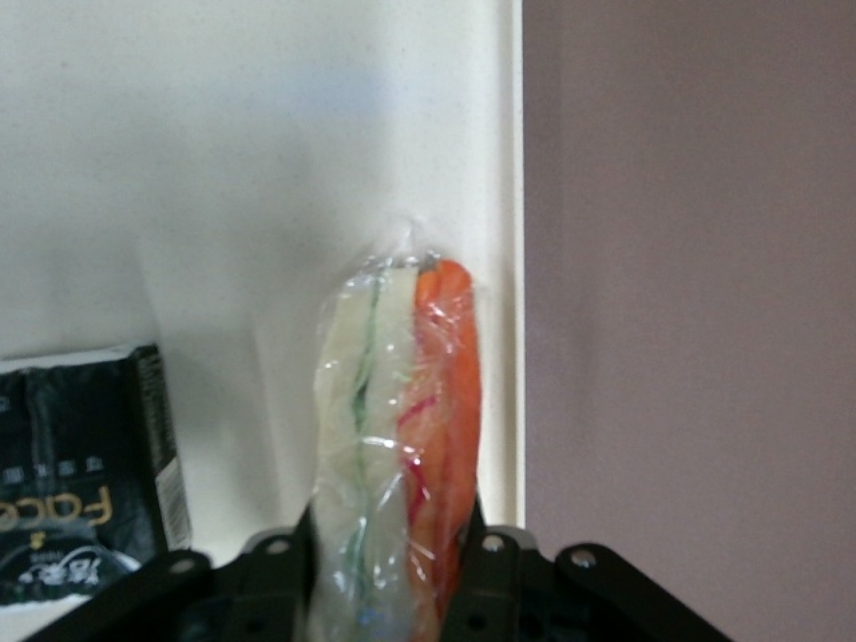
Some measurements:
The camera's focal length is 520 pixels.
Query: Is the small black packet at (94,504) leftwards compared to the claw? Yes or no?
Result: Yes.
